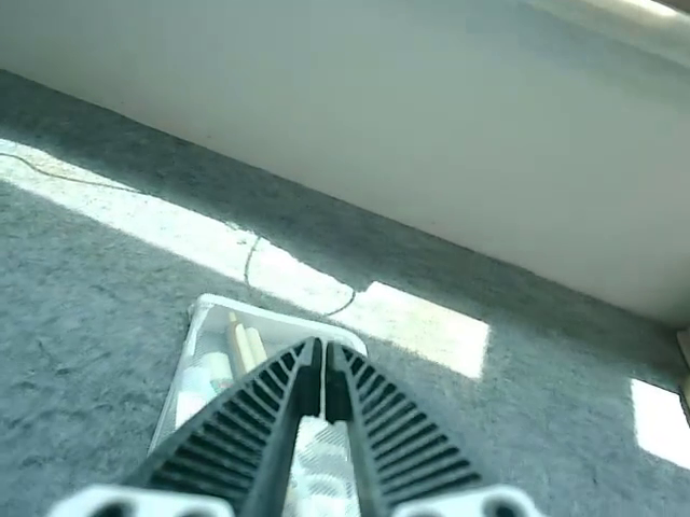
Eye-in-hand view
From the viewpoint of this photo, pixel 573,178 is 47.0 cm away.
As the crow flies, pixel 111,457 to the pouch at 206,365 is 7.6 cm.
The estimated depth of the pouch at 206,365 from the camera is 32.1 cm.
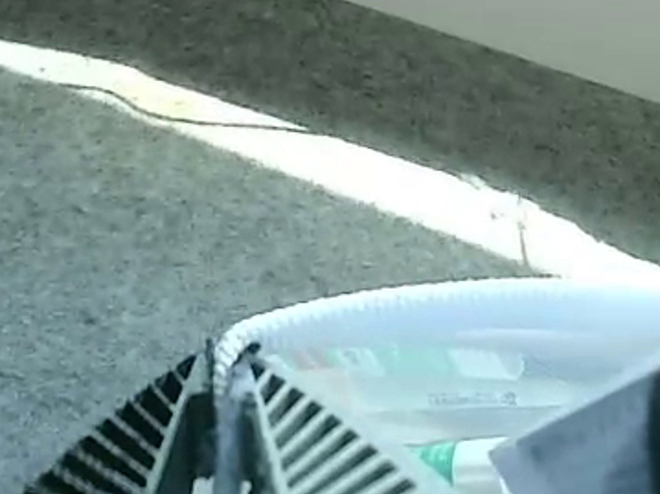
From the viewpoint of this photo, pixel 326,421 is 11.8 cm away.
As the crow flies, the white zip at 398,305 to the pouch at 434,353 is 1.3 cm.
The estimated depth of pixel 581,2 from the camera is 47.6 cm.
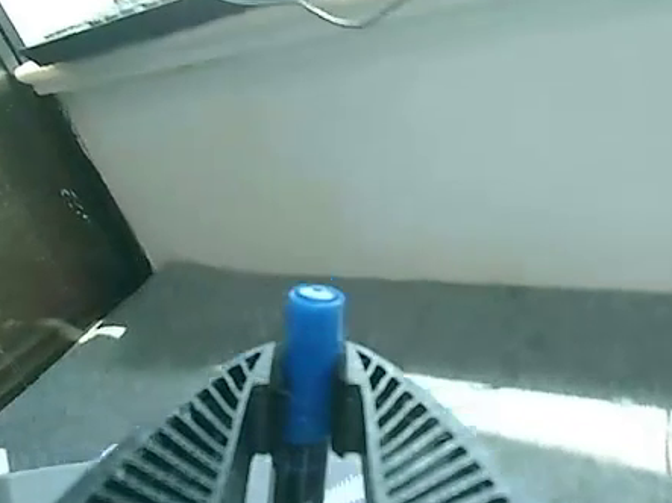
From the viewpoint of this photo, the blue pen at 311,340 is 12.3 cm away.
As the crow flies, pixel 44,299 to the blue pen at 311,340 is 68.9 cm.
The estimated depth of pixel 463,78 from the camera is 47.7 cm.
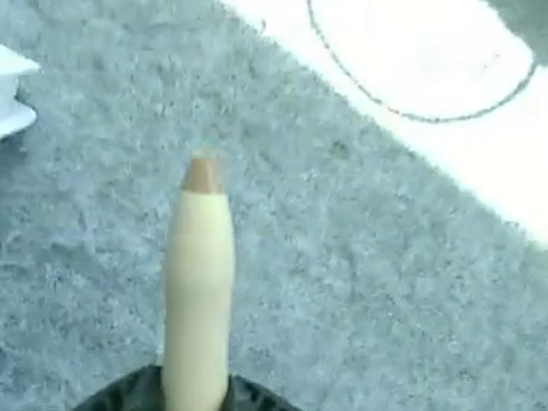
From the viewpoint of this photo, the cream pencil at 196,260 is 10.7 cm away.
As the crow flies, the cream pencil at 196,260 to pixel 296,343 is 14.5 cm.
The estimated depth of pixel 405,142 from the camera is 26.9 cm.
